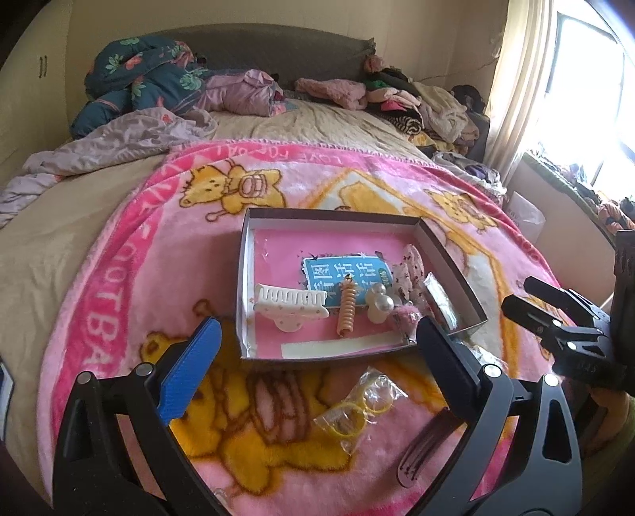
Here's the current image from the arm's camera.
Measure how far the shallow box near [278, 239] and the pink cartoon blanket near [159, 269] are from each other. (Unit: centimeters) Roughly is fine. 18 cm
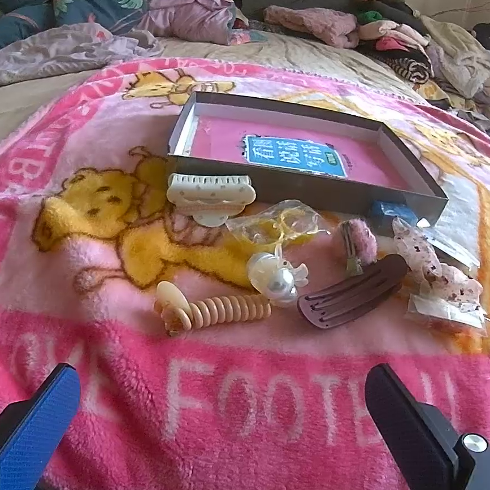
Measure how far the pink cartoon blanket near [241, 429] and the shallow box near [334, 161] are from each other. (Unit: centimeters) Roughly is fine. 35 cm
